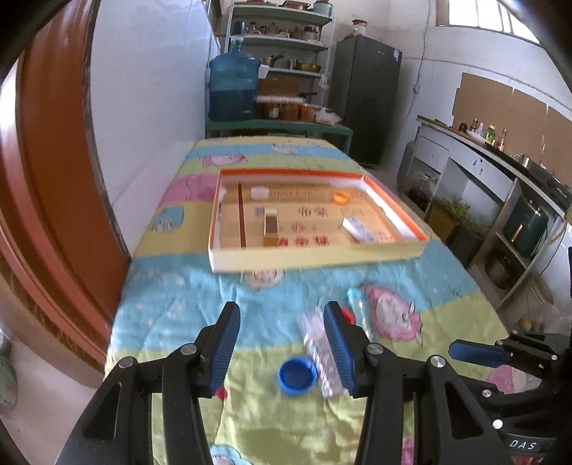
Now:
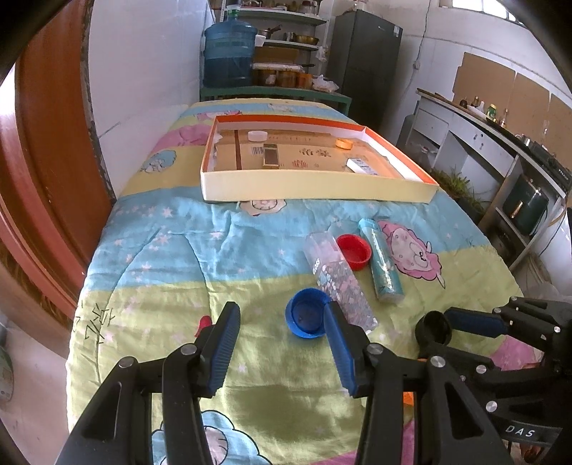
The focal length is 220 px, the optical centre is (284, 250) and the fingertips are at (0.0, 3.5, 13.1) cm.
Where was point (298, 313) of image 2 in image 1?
[289, 376]
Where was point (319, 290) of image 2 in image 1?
[307, 359]
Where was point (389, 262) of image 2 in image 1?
[370, 329]
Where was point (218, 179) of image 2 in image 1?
[224, 257]
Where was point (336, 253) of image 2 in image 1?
[322, 330]
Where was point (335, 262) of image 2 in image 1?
[320, 338]
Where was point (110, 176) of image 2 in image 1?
[124, 236]
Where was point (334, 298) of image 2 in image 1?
[317, 366]
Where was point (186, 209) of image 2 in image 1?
[196, 279]
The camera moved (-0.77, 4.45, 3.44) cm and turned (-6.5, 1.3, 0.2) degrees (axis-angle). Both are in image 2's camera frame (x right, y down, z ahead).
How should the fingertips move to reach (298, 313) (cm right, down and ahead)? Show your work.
Match in image 1: (289, 376)
Lens distortion: too large to triangulate
Estimated depth ~ 13.3 cm
Right of the camera = (x - centre x) * depth / focal length = (298 - 284) * 13.3 / 220 = 0.8 cm
Down from the camera = (y - centre y) * depth / focal length = (313 - 250) * 13.3 / 220 = 3.8 cm
Offset = (right, down, depth) - fingertips = (0.8, 3.8, 13.3) - (0.0, 3.5, 13.1) = (0.8, 0.3, 0.2) cm
If I closed now, would that point be between the fingertips? yes
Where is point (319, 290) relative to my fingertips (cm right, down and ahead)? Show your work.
Match in image 1: (307, 359)
Lens distortion: too large to triangulate
Estimated depth ~ 13.6 cm
Right of the camera = (x - centre x) * depth / focal length = (319 - 284) * 13.6 / 220 = 2.2 cm
Down from the camera = (y - centre y) * depth / focal length = (290 - 250) * 13.6 / 220 = 2.5 cm
Offset = (right, down, depth) - fingertips = (2.2, 2.5, 13.6) - (0.0, 3.5, 13.1) = (2.2, -1.0, 0.5) cm
If I closed now, would that point be between the fingertips? maybe
